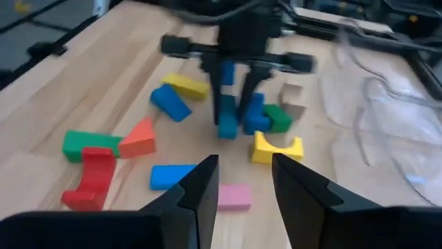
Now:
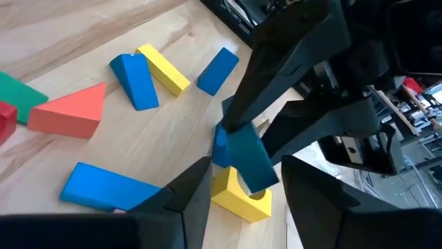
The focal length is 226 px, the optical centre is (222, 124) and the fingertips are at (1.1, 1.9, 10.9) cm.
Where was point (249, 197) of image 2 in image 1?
[280, 148]
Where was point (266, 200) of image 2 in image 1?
[298, 146]
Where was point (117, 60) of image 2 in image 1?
[153, 96]
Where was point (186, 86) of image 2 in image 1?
[207, 89]
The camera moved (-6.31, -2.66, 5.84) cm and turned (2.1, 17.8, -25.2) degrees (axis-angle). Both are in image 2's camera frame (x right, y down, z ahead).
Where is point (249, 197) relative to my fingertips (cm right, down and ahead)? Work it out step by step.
Same point in image 1: (280, 148)
Lens distortion: small
Corrected for the turn = (280, 148) rotated by (-2.1, -17.8, 25.2) degrees = (194, 163)
Shift in x = 194 - 249 = -55 px
Pixels from centre = 194 - 222 = -28 px
Depth = (focal length * move right - pixels from centre * move ahead) / shift = (226 * (-6.31) - (-28) * 5.84) / (-55) = (-1426.06 - (-163.52)) / (-55) = -1262.54 / (-55) = 23.0 cm
Right of the camera = (x - centre x) * depth / focal length = (249 - 222) * 23.0 / 226 = 2.7 cm
Down from the camera = (y - centre y) * depth / focal length = (197 - 124) * 23.0 / 226 = 7.4 cm
Offset = (right, down, depth) - fingertips = (2.7, 7.4, 23.0) - (1.1, 1.9, 10.9) = (1.6, 5.5, 12.1) cm
Is that point where the fingertips would close? no
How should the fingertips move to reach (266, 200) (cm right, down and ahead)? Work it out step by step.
Same point in image 1: (298, 146)
Lens distortion: small
Corrected for the turn = (298, 146) rotated by (-2.1, -17.8, 25.2) degrees = (210, 167)
Shift in x = 210 - 266 = -56 px
Pixels from centre = 210 - 222 = -12 px
Depth = (focal length * move right - pixels from centre * move ahead) / shift = (226 * (-6.31) - (-12) * 5.84) / (-56) = (-1426.06 - (-70.08)) / (-56) = -1355.98 / (-56) = 24.2 cm
Right of the camera = (x - centre x) * depth / focal length = (266 - 222) * 24.2 / 226 = 4.7 cm
Down from the camera = (y - centre y) * depth / focal length = (200 - 124) * 24.2 / 226 = 8.1 cm
Offset = (right, down, depth) - fingertips = (4.7, 8.1, 24.2) - (1.1, 1.9, 10.9) = (3.6, 6.2, 13.3) cm
Is that point where the fingertips would close? no
